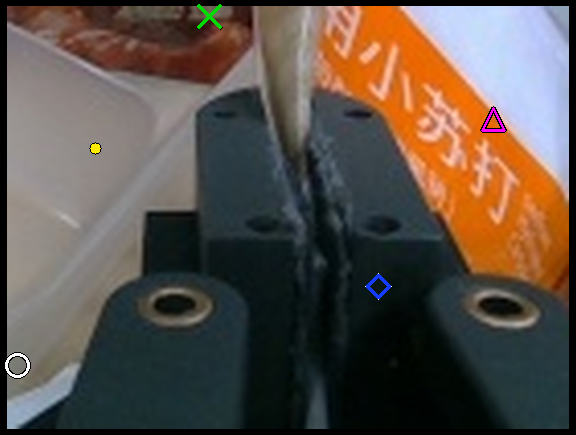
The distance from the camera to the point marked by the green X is 12.4 inches.
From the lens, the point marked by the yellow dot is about 10.3 inches away.
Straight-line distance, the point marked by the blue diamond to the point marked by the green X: 9.8 inches.
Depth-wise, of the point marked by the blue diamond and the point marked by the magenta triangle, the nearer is the point marked by the blue diamond.
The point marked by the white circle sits 8.6 inches from the camera.
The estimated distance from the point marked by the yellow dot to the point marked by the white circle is 2.8 inches.
